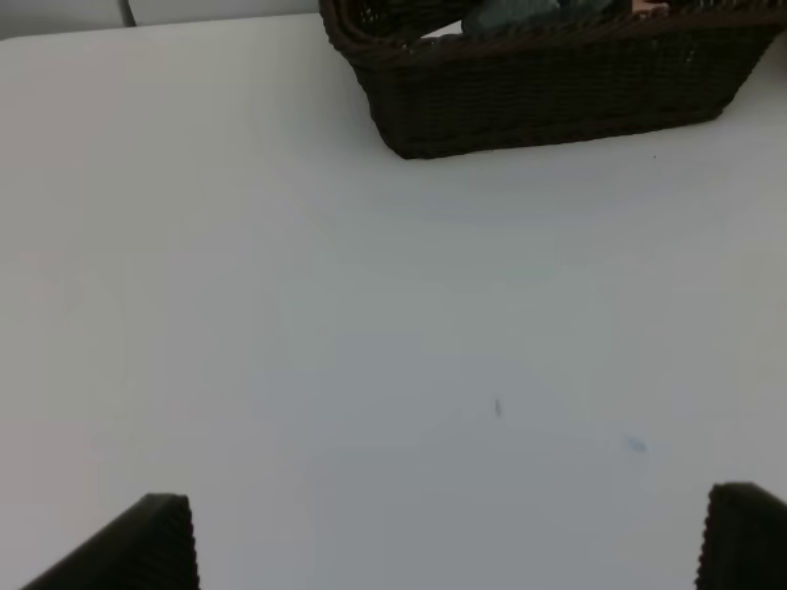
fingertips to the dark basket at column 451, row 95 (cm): 36
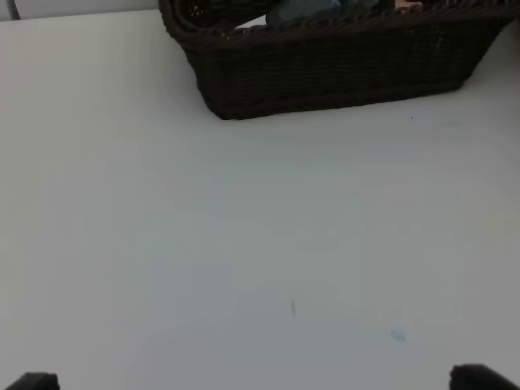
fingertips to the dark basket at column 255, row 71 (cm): 36
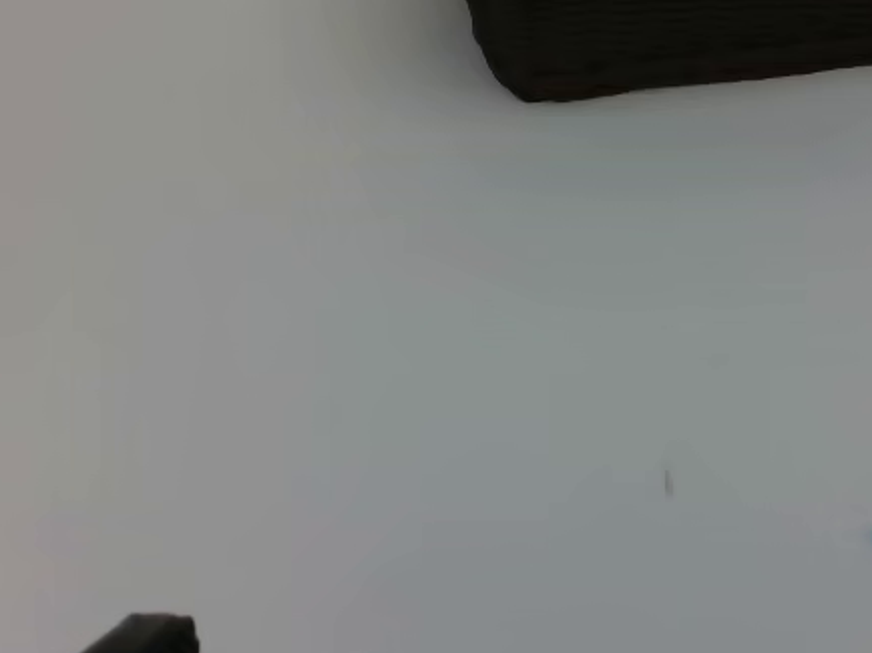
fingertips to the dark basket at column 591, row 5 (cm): 36
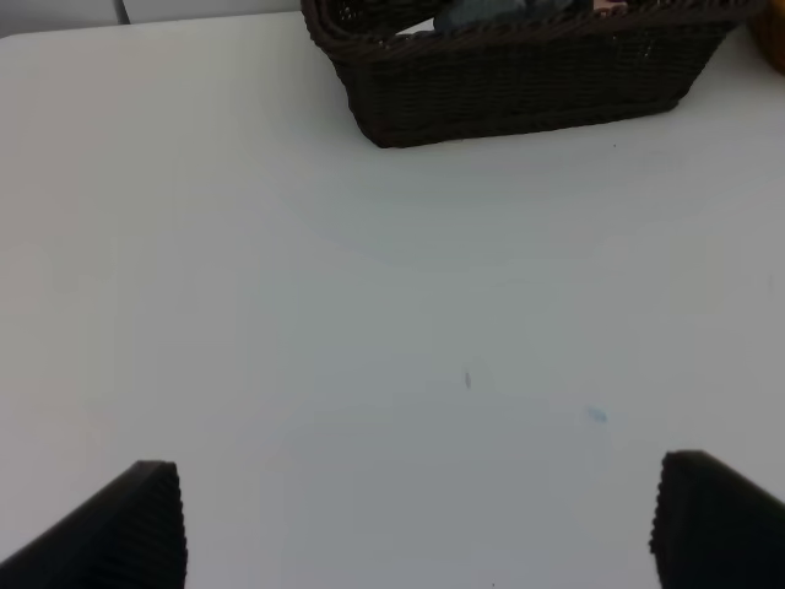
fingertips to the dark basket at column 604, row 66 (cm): 38
